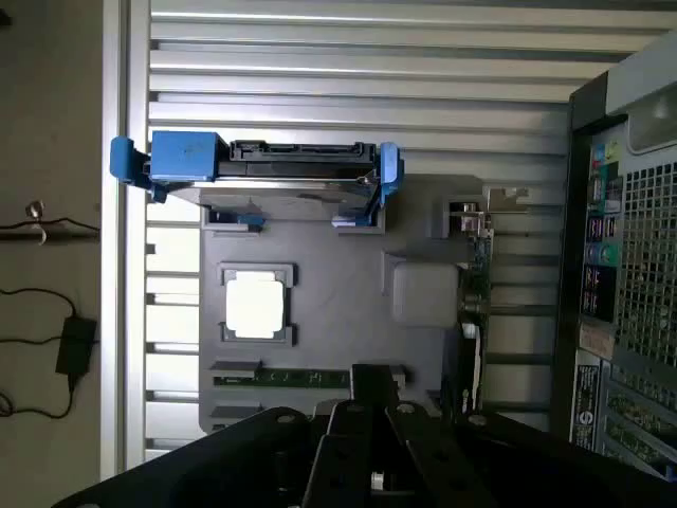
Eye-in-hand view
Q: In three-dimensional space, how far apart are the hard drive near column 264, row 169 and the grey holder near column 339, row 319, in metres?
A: 0.175 m
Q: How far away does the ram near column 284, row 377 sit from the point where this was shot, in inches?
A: 12.6 in
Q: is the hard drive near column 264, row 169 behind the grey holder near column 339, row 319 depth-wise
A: No
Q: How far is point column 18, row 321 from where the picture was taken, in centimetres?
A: 122.4 cm
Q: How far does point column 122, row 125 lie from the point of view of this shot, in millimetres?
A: 330 mm
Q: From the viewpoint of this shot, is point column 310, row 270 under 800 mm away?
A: Yes
